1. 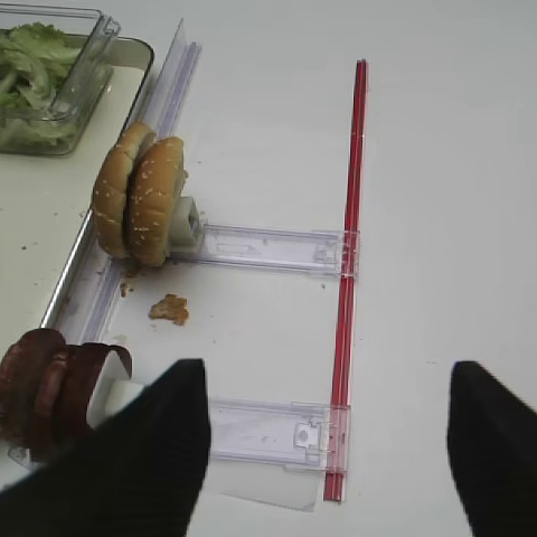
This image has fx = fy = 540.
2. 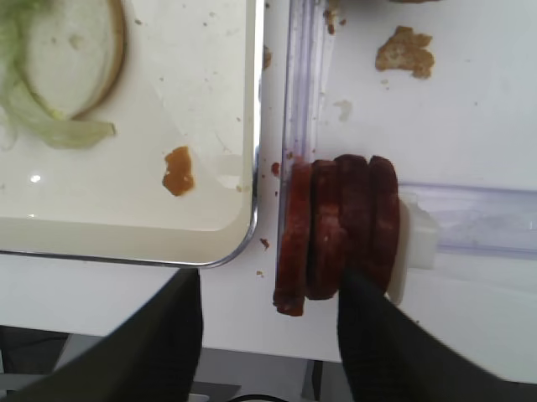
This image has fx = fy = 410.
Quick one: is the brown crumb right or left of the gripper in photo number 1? Left.
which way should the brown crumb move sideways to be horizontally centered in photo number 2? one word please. Left.
